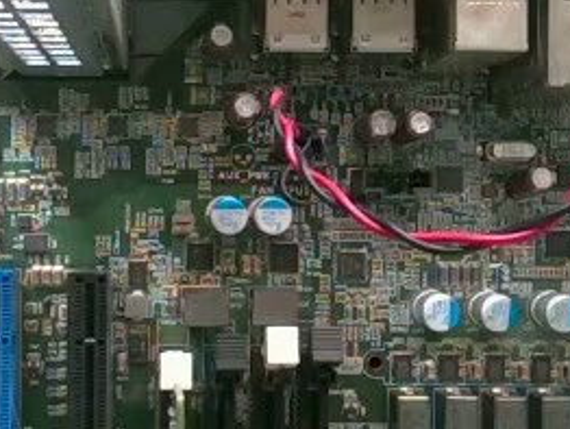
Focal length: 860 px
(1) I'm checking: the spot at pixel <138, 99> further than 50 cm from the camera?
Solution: Nope.
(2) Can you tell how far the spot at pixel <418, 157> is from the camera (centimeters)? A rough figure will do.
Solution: 20 cm.
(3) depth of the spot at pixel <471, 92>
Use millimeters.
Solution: 202 mm.
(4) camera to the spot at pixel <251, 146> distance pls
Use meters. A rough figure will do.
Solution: 0.19 m.
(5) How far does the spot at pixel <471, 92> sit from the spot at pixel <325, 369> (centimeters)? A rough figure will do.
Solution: 7 cm.
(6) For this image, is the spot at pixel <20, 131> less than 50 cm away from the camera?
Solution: Yep.
